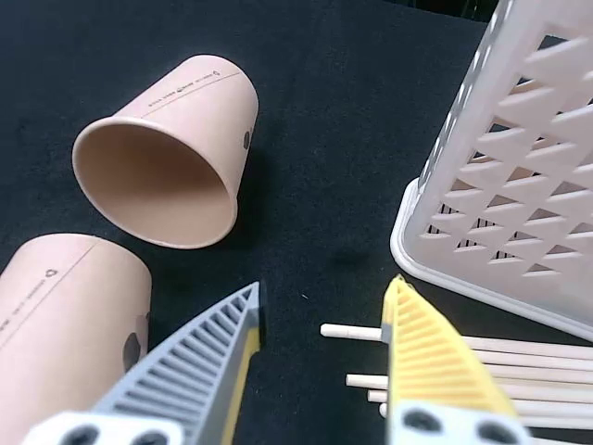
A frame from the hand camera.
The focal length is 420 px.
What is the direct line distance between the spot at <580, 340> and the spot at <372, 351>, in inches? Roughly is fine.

~4 in

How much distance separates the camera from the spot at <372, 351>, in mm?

~188 mm

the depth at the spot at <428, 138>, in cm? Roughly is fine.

~27 cm

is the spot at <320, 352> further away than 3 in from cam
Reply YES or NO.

YES

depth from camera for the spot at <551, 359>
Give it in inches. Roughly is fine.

~8 in

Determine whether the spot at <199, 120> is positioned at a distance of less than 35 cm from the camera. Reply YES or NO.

YES

